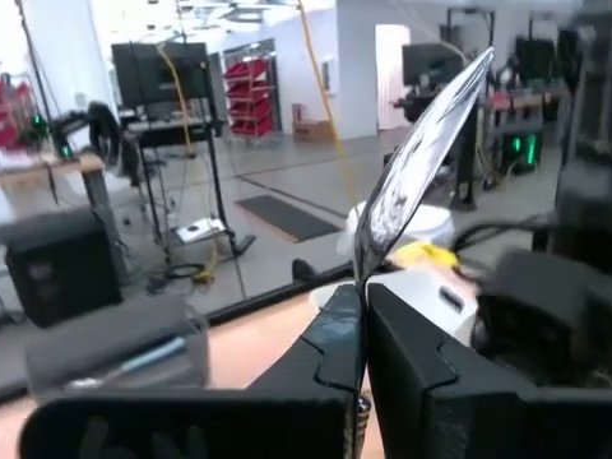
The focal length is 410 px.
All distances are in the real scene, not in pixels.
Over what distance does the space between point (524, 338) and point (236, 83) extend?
668.0cm

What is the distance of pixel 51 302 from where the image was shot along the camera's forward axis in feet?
7.636

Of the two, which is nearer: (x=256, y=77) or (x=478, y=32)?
(x=478, y=32)

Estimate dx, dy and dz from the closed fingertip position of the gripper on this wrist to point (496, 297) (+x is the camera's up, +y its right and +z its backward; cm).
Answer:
(-1.5, 8.5, -9.9)

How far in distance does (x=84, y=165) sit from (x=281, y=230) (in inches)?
62.24

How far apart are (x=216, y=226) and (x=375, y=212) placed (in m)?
3.199

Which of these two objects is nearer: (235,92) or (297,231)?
(297,231)

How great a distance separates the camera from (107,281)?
2443mm

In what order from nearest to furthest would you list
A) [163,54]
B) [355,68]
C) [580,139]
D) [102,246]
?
1. [580,139]
2. [102,246]
3. [163,54]
4. [355,68]

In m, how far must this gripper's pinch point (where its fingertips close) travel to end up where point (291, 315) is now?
0.585

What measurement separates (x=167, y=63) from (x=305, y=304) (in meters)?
2.393

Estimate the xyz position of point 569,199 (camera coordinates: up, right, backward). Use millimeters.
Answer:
(17, 148, -226)

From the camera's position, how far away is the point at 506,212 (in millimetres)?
3400

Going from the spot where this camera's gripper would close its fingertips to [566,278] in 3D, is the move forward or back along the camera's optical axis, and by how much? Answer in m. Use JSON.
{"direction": "forward", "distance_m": 0.087}

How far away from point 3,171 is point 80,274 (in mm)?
699

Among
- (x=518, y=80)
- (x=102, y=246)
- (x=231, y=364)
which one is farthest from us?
(x=518, y=80)

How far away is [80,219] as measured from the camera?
94.72 inches

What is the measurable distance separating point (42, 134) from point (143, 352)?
2672mm

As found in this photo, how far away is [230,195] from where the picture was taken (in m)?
4.672

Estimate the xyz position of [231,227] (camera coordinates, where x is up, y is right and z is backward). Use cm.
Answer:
(1.7, -64.7, -361.8)

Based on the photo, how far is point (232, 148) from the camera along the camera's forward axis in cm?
646.9

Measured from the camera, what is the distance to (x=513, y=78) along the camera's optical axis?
4.660m

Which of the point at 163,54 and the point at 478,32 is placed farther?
the point at 478,32

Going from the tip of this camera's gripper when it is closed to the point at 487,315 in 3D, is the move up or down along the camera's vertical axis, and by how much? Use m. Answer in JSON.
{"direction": "down", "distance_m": 0.027}

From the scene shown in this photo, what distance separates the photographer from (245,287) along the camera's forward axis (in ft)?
8.566

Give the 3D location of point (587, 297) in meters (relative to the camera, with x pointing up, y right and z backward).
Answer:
(-0.032, 0.132, -0.189)

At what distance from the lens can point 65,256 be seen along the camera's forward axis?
2.301 meters
